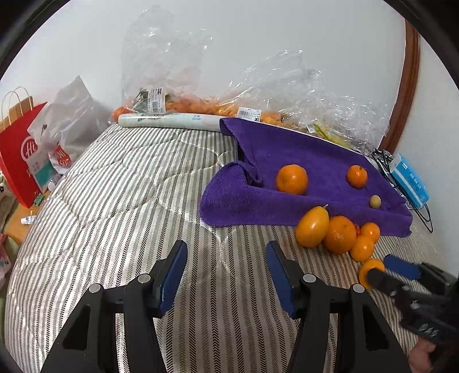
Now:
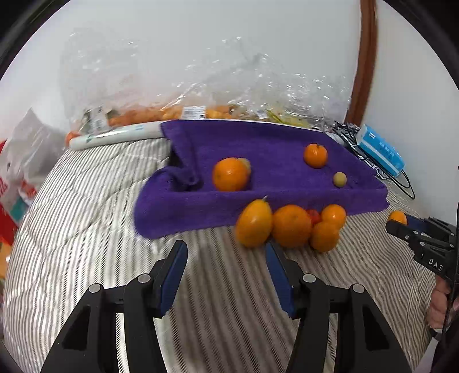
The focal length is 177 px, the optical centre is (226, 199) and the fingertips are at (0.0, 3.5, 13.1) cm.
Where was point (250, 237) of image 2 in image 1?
[308, 238]
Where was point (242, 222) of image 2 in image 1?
[304, 224]
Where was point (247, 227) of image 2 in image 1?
[307, 229]
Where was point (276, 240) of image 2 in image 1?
[325, 244]
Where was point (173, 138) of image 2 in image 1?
[238, 135]
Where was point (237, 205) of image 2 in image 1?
[300, 208]
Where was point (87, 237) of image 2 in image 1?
[140, 214]
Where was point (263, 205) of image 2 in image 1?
[324, 212]
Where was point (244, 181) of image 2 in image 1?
[304, 188]
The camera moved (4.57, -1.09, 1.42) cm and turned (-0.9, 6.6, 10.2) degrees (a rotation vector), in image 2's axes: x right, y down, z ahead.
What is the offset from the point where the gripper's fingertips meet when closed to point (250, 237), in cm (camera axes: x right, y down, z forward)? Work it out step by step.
In image 1: (308, 238)
Lens distortion: too large to triangulate
Depth ≈ 14.6 cm
Right of the camera ≈ 2.0 cm
Down from the camera ≈ 3.3 cm
Offset = (right, down, depth) - fingertips = (2.0, 3.3, 14.6) - (0.0, 3.5, 13.1) = (2.0, -0.2, 1.5) cm
If I closed now, would that point be between the fingertips? no
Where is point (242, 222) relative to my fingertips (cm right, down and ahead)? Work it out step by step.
In image 1: (304, 224)
Lens distortion: too large to triangulate
Depth ≈ 14.8 cm
Right of the camera = (x - centre x) × depth / focal length = (242 - 226) × 14.8 / 177 = 1.3 cm
Down from the camera = (y - centre y) × depth / focal length = (222 - 199) × 14.8 / 177 = 1.9 cm
Offset = (right, down, depth) - fingertips = (1.3, 1.9, 14.8) - (0.0, 3.5, 13.1) = (1.3, -1.6, 1.7) cm
If I closed now, would that point be between the fingertips? no
